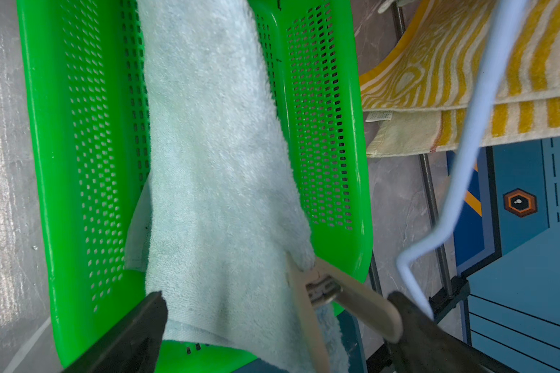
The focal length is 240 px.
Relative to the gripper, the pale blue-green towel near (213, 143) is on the left.
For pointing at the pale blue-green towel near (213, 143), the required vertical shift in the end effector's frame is up.
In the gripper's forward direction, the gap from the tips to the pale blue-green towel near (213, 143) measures 0.060 metres.
